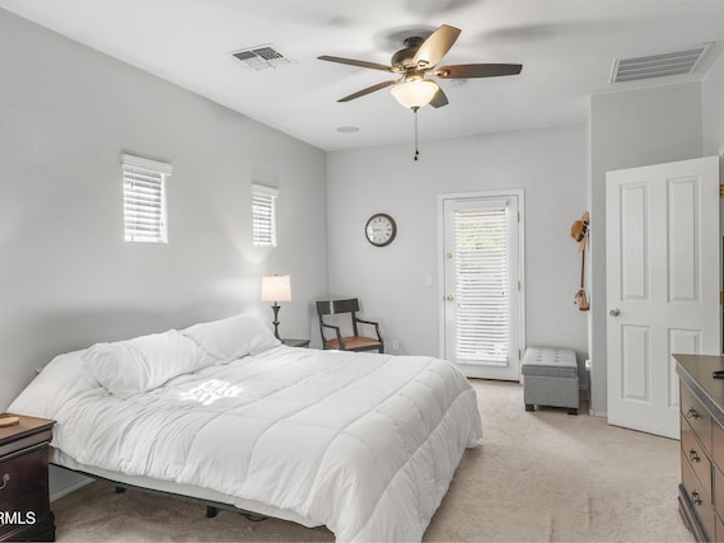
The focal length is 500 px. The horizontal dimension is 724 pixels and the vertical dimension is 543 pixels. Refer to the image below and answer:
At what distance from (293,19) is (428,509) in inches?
110

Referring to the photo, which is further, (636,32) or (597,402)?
(597,402)

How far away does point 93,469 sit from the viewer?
2552 mm

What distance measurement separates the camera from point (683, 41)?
3.31 m

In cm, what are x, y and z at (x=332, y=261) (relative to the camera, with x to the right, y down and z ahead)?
(-38, -13, 643)

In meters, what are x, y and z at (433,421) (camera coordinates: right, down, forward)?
(0.41, 0.87, 2.88)

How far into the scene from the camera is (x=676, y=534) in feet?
8.32

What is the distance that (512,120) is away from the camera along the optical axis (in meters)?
5.11

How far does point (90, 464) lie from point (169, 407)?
464 millimetres

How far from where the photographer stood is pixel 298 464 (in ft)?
6.93

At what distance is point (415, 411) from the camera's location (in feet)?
8.83

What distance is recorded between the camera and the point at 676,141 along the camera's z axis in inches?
163

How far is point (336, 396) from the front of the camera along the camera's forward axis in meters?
2.80

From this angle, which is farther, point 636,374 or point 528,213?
point 528,213

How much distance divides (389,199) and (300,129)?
145cm

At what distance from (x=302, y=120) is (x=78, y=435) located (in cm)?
350

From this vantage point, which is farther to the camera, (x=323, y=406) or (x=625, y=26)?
(x=625, y=26)

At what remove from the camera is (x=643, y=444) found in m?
3.79

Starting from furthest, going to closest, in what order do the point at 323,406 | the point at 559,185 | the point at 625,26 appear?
the point at 559,185, the point at 625,26, the point at 323,406

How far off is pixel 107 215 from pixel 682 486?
3.84 metres

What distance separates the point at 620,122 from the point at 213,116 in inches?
139

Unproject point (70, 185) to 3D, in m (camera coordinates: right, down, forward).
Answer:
(-1.84, -0.55, 3.10)

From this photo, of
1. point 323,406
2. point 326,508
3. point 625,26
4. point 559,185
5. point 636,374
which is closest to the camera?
point 326,508
